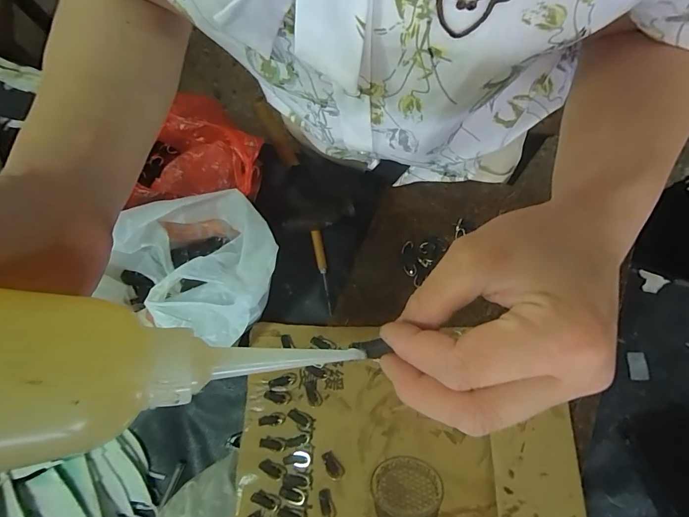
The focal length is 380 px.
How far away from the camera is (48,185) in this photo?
17.4cm

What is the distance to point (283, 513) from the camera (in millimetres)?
380

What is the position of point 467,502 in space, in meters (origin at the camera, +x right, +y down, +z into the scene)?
(0.122, 0.243, 0.375)

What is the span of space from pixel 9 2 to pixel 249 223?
5.001 ft

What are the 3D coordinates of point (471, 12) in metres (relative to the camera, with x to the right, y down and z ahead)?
(0.057, -0.109, 0.167)

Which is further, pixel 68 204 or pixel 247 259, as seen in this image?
pixel 247 259

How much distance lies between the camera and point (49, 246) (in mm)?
169

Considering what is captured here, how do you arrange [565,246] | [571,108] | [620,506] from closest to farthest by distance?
[565,246]
[571,108]
[620,506]

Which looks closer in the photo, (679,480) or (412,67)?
(412,67)

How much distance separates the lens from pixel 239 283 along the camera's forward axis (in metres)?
0.418

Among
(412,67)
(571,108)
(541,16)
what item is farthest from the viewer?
(571,108)

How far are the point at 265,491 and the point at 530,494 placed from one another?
0.262 metres

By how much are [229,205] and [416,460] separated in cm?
35.7

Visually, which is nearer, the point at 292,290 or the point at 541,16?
the point at 541,16

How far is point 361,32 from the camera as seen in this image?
0.603ft

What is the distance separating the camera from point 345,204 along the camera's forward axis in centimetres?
48.8

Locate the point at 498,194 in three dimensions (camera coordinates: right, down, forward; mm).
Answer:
(196, -81, 479)

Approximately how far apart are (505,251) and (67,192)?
0.204 m

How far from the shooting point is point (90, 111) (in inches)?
8.49

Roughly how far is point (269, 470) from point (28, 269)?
0.323m

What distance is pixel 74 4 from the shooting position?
0.851ft

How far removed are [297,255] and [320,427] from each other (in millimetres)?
214

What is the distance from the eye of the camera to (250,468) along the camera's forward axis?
396mm
